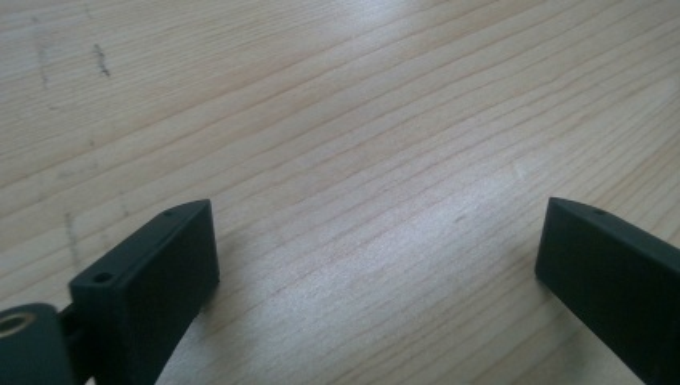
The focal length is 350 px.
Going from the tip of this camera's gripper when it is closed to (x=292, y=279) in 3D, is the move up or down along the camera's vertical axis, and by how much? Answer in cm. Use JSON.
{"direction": "down", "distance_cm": 1.8}

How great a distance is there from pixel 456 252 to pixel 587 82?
86 millimetres

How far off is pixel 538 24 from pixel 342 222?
118 millimetres

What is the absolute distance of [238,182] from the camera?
110 millimetres

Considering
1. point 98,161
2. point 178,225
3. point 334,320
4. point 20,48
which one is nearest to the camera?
point 178,225

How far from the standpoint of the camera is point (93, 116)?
121 millimetres

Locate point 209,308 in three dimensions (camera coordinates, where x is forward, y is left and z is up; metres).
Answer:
(0.093, 0.035, -0.031)

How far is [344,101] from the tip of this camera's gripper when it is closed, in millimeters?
41

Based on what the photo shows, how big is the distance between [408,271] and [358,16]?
10.7 cm

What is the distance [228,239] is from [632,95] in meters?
0.148

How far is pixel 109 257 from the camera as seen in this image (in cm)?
5.9

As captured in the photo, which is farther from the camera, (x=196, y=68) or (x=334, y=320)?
(x=196, y=68)

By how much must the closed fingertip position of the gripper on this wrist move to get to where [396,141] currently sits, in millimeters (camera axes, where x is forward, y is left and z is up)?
(4, -9, 23)

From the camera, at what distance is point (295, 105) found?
4.85 inches

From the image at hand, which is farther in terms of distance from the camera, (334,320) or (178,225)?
(334,320)

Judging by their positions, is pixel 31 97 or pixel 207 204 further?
pixel 31 97

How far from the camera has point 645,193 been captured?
107mm

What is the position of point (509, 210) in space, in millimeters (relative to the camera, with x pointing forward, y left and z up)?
(105, -51, -6)

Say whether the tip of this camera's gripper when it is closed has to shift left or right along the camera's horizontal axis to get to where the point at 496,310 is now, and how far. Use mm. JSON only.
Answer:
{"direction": "right", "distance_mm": 31}

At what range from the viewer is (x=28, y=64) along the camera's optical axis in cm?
13.3

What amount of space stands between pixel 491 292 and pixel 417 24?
4.22 inches

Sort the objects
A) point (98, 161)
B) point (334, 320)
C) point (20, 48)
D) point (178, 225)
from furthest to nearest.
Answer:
point (20, 48) → point (98, 161) → point (334, 320) → point (178, 225)

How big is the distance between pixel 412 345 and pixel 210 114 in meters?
0.098

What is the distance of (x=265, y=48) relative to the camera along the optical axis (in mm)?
136

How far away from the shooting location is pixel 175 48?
13.6 cm

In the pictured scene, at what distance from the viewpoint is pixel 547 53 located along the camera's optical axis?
0.438 ft

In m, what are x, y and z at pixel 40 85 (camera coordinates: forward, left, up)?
(0.128, 0.111, 0.039)
